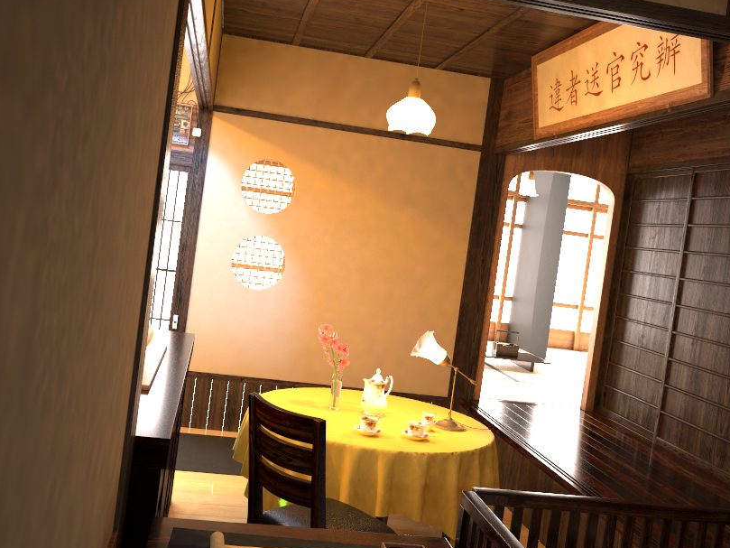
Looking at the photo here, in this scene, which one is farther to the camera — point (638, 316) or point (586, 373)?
point (586, 373)

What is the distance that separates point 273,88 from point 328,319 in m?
1.85

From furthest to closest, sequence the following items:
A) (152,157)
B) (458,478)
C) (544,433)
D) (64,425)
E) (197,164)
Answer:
(197,164) → (544,433) → (458,478) → (152,157) → (64,425)

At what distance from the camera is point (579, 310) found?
439 inches

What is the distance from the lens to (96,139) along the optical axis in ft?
3.71

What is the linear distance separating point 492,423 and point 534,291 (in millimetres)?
4779

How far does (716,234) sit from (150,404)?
413 cm

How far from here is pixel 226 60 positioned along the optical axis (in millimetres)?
6038

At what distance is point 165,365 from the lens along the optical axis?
11.6 feet

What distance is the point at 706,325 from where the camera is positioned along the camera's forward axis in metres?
5.42

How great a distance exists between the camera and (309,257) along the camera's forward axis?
20.5ft

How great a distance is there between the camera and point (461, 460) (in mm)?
3863

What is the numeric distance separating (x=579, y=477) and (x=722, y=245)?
1891 millimetres

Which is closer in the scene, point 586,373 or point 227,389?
point 227,389

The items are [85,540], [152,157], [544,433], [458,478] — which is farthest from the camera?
[544,433]

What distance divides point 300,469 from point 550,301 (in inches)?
282

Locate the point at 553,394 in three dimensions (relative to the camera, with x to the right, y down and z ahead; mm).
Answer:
(1711, 1097, 7345)

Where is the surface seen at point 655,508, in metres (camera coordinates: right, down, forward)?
(0.91, 0.73, 2.55)

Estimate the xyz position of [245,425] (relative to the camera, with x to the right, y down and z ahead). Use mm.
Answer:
(-618, 785, 4147)

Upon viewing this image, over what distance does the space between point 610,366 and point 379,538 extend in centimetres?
475

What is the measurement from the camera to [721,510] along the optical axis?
2.60m

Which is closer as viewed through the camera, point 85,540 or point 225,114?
point 85,540

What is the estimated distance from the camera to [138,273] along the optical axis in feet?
6.58
